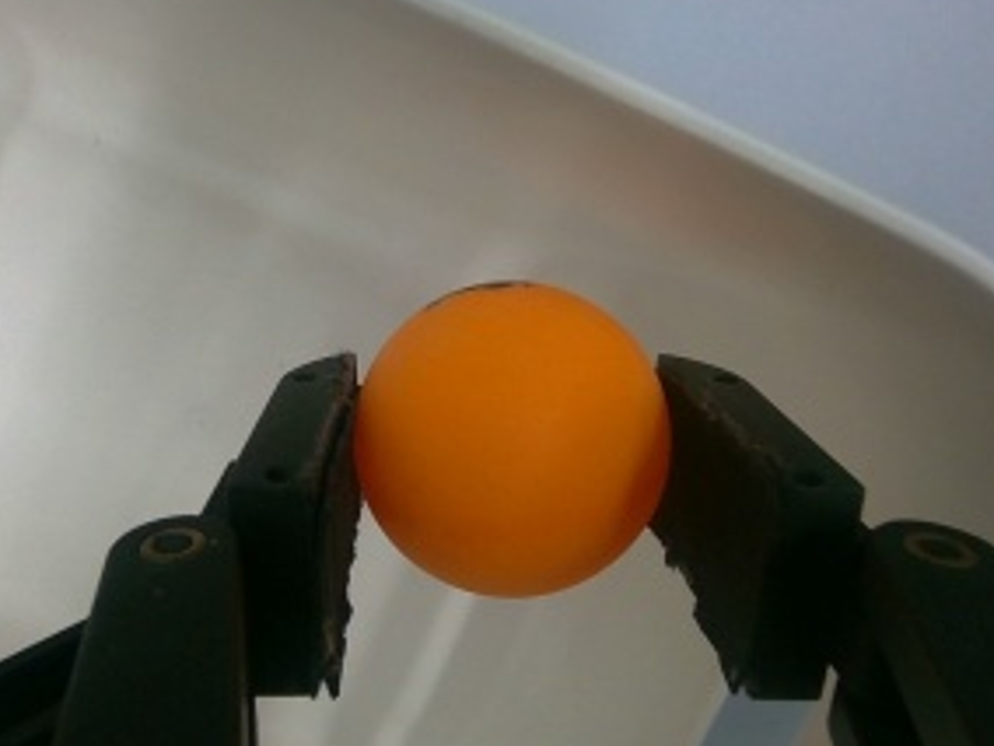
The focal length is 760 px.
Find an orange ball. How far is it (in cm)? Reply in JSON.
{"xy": [509, 429], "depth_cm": 7.7}
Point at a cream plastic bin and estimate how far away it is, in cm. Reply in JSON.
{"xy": [103, 176], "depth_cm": 22.1}
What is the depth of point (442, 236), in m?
0.213
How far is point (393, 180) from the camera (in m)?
0.214
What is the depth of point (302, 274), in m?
0.220
